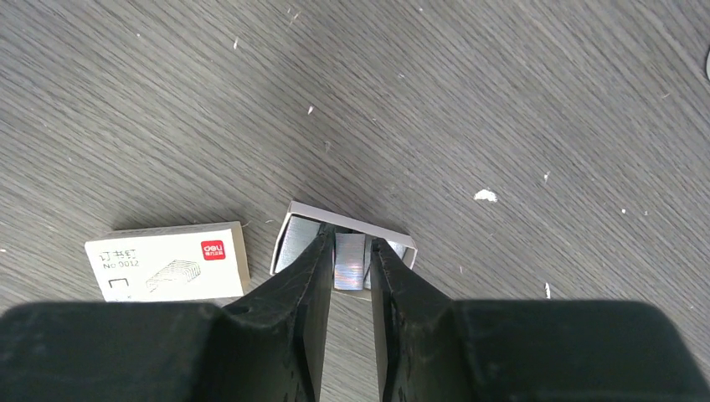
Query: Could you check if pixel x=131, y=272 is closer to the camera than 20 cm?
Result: Yep.
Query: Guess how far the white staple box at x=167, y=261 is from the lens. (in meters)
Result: 0.14 m.
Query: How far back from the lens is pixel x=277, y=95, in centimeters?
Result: 14 cm.
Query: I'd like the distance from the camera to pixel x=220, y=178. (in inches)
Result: 6 in.
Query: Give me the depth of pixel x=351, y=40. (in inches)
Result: 5 in.
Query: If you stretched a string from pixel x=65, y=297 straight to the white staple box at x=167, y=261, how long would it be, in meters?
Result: 0.06 m.
